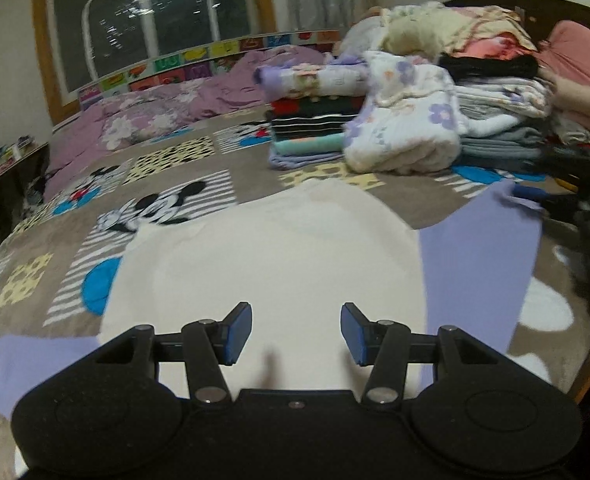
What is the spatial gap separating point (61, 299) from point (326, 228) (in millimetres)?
362

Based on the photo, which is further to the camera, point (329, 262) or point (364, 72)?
point (364, 72)

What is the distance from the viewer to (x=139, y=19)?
113.7 centimetres

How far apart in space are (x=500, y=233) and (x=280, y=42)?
1710mm

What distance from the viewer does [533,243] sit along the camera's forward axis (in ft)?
0.818

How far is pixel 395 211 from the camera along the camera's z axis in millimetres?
354

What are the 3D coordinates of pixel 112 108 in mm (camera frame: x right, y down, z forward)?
(-969, -699, 1200)

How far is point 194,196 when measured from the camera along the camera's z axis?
47.6 cm

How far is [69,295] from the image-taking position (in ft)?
0.968

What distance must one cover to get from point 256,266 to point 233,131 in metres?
0.733

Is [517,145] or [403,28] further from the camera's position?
[403,28]

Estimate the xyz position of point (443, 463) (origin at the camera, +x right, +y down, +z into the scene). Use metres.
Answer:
(0.028, 0.042, 0.037)

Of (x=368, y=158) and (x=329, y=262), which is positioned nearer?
(x=329, y=262)

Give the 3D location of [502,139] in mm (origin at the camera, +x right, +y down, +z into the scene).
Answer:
(382, -186, 412)

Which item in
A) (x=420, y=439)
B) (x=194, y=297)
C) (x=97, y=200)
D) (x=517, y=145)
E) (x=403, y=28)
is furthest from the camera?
(x=403, y=28)

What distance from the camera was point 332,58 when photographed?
1330 mm

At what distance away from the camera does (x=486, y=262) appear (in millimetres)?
249

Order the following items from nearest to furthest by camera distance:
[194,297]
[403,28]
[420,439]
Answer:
[420,439], [194,297], [403,28]

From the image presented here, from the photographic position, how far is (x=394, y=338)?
86 mm

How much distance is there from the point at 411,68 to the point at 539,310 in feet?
1.390

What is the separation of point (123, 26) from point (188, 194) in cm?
156.0

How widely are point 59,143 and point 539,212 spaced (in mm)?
2059

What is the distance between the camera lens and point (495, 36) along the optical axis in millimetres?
523
